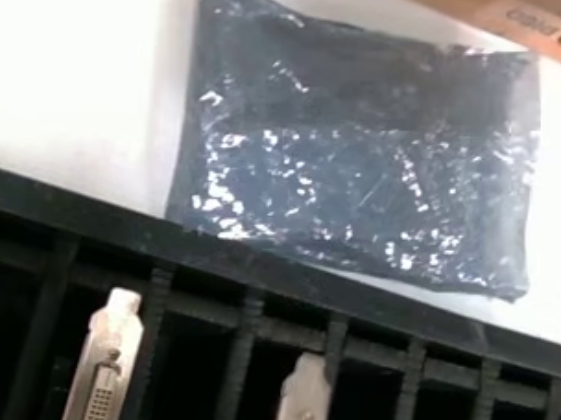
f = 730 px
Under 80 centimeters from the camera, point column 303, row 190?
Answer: yes
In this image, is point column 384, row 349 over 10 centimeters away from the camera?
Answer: yes
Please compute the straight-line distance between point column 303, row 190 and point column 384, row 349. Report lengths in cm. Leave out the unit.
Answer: 12.9
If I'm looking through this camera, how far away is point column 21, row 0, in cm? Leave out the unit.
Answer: 40.6
